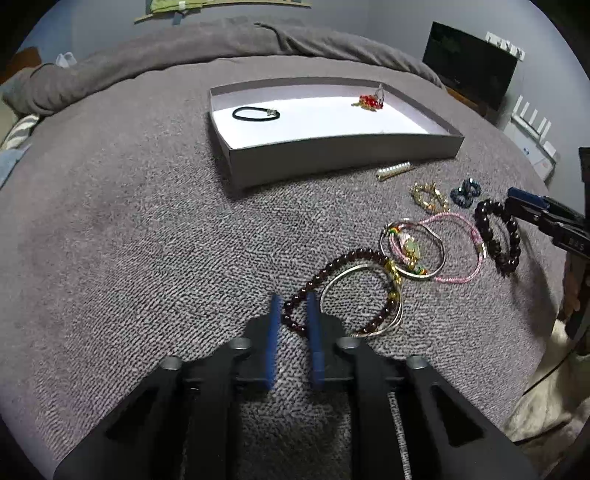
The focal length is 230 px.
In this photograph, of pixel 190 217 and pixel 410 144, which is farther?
pixel 410 144

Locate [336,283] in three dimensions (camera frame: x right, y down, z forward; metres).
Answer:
(0.023, 0.022, 0.125)

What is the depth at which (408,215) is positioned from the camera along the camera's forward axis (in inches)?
6.39

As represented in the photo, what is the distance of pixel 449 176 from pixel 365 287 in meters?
0.191

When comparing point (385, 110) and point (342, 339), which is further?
point (385, 110)

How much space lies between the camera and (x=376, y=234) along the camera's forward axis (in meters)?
0.149

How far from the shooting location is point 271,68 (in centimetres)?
41.1

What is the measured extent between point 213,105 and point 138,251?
0.230m

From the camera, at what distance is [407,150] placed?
0.636 feet

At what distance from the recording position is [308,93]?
29.0 cm

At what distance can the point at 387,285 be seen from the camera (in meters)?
0.125

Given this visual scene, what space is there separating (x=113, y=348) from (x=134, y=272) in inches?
1.93

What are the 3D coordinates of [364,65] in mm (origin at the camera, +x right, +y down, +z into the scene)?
(233, -598, 565)

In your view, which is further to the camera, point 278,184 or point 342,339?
point 278,184

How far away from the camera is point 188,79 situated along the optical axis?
36.0 centimetres

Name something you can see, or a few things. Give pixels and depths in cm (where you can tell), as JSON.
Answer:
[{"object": "dark screen", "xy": [468, 67]}, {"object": "dark red bead bracelet", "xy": [354, 255]}, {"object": "black hair tie", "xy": [255, 113]}, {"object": "red ornament", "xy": [371, 102], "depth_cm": 29.3}, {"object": "silver bangle", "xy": [361, 273]}, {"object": "pale charm", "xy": [411, 251], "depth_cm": 13.5}]

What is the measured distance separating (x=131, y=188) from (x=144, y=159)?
0.045 meters

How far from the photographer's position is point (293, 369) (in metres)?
0.093
